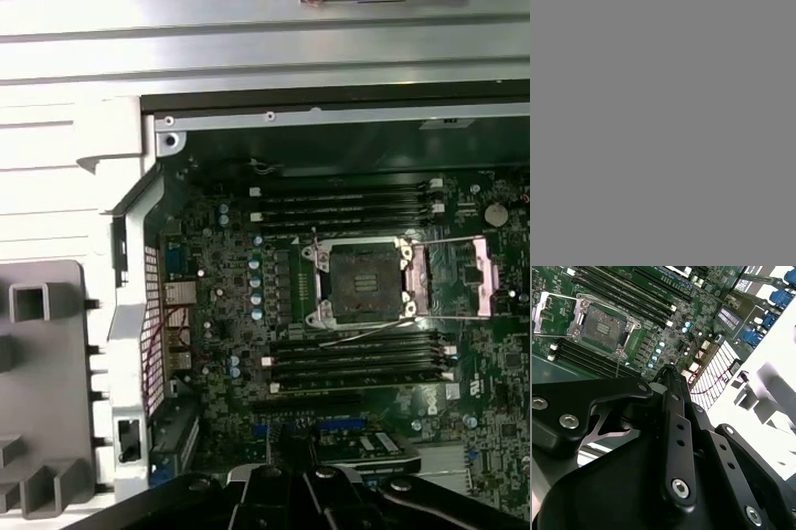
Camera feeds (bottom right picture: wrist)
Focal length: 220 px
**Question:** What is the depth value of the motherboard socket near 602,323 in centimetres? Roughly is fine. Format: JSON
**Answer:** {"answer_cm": 33}

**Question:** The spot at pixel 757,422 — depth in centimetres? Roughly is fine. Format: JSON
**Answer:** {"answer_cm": 46}

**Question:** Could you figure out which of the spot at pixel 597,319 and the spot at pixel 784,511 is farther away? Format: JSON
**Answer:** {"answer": "spot at pixel 597,319"}

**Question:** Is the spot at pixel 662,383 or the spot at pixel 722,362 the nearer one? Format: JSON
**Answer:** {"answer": "spot at pixel 662,383"}

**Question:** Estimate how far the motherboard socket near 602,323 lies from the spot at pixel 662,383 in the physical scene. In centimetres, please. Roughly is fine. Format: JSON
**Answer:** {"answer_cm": 22}

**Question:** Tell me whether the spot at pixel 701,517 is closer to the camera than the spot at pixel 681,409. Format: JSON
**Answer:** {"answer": true}

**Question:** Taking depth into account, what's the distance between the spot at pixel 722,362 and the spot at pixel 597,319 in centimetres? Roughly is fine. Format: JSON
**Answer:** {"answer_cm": 20}

